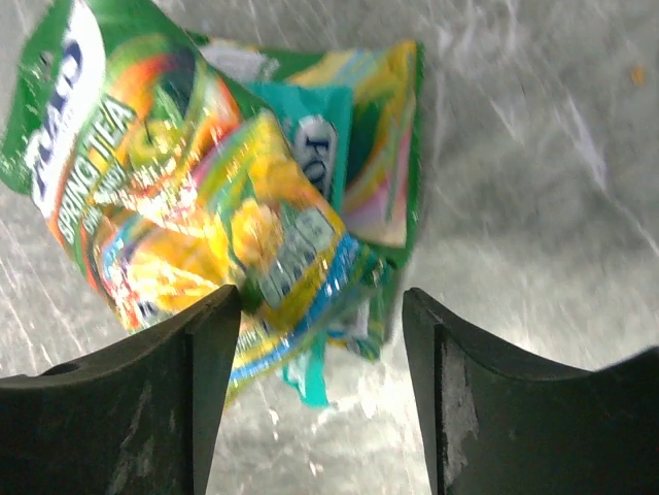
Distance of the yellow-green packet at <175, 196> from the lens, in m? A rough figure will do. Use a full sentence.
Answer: Measured from the camera, the yellow-green packet at <175, 196> is 0.14 metres away.
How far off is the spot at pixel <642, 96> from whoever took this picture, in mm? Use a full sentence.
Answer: The z-distance from the camera to the spot at pixel <642, 96> is 125 millimetres.
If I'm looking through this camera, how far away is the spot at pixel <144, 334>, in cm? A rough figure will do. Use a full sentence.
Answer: The spot at pixel <144, 334> appears at a camera distance of 9 centimetres.
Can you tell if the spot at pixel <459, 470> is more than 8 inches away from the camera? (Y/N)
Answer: N
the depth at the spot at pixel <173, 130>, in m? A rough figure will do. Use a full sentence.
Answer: The depth of the spot at pixel <173, 130> is 0.13 metres.
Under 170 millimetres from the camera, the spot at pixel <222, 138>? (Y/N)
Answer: Y
